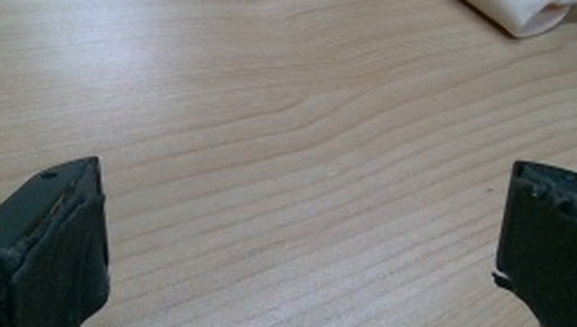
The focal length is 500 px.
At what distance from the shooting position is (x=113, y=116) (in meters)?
0.16

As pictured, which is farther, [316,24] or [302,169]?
[316,24]

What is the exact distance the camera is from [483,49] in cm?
24.0

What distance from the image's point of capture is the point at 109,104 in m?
0.16

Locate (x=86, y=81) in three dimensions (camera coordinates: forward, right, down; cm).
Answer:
(16.4, -6.8, -2.7)

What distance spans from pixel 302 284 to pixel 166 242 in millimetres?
38

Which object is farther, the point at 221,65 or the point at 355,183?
the point at 221,65

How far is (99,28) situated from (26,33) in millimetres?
26

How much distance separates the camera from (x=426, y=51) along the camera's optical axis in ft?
0.74

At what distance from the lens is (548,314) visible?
8.6 cm

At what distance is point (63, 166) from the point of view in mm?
88

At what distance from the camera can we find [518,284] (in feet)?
0.30

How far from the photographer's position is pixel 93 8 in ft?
0.63

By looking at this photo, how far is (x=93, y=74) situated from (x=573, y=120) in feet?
0.63

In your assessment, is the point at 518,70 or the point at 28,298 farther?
the point at 518,70

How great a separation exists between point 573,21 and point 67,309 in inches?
11.75

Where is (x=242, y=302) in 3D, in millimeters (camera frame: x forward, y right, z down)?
(124, -12, 35)

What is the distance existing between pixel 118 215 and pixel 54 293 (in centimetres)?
6.2

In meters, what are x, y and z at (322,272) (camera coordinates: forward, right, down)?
(0.137, 0.009, 0.030)

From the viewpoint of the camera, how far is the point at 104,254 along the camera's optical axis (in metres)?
0.09

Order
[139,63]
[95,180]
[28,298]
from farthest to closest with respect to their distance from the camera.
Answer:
[139,63] → [95,180] → [28,298]

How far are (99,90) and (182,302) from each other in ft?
0.26

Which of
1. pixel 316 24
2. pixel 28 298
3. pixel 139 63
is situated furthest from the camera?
pixel 316 24
